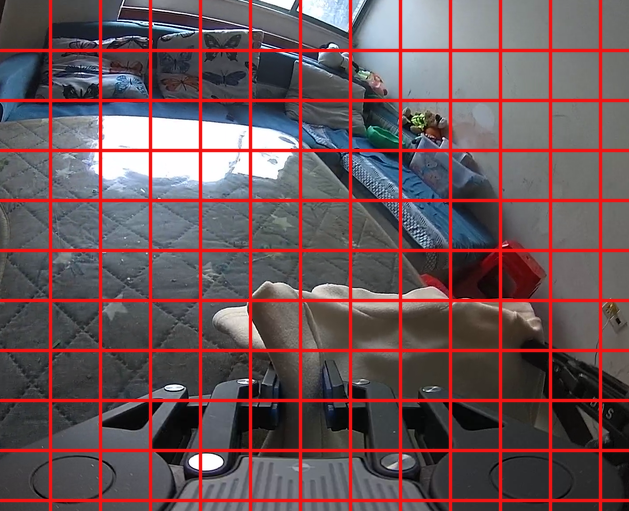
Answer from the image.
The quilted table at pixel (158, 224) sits 1 foot from the camera.
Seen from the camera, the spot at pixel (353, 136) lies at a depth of 7 feet.
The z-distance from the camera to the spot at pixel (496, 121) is 6 feet.
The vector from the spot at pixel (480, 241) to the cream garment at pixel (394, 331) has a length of 5 feet.
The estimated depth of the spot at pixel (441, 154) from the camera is 6 feet.
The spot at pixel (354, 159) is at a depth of 6 feet.
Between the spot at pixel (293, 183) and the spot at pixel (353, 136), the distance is 6 feet.
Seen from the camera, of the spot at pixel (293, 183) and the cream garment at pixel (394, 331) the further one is the spot at pixel (293, 183).
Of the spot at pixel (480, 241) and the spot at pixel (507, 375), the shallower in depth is the spot at pixel (507, 375).
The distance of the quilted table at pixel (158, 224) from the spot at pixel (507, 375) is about 1 foot.
